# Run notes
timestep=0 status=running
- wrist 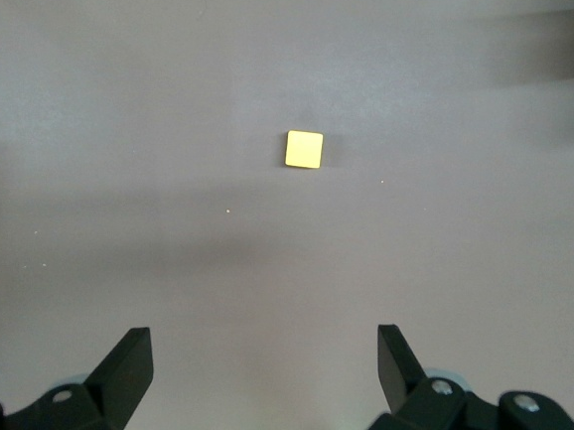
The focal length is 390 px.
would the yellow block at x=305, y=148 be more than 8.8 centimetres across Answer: no
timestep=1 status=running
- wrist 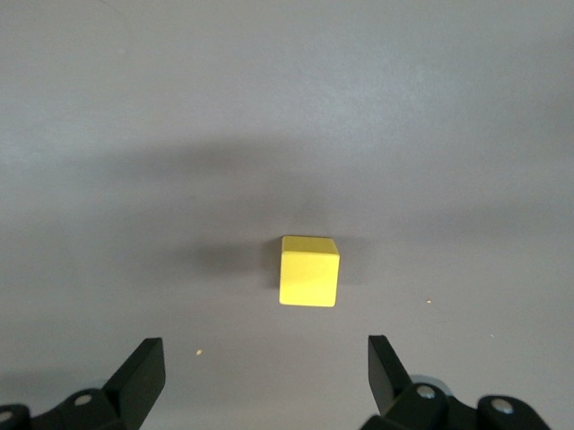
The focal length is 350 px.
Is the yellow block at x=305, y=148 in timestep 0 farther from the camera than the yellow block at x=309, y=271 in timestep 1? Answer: yes
